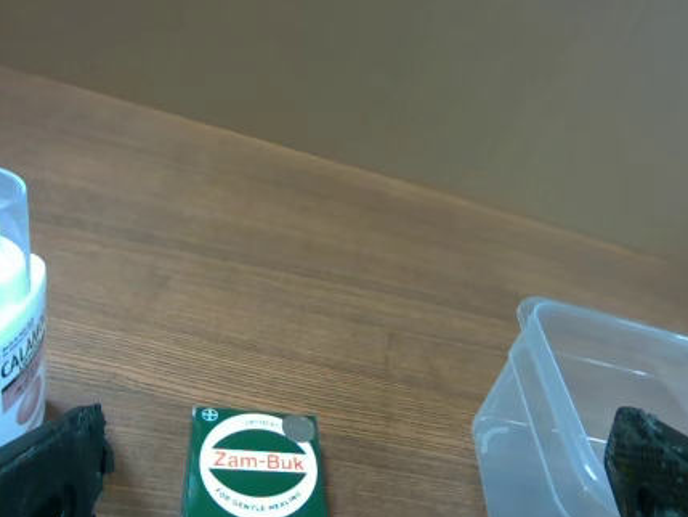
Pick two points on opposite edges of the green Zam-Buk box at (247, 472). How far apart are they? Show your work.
Real size ≈ 6.3 cm
Endpoints: (186, 472), (323, 472)
Apparent size = 323 - 186 = 137 px
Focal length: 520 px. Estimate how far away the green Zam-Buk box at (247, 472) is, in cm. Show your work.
Depth = focal length × real size / apparent size = 520 × 6.3 / 137 = 23.9 cm
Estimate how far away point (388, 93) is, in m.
0.572
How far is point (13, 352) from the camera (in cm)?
18.3
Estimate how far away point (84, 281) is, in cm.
33.9
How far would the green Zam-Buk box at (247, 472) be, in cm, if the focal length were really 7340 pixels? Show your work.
Depth = focal length × real size / apparent size = 7340 × 6.3 / 137 = 337.5 cm
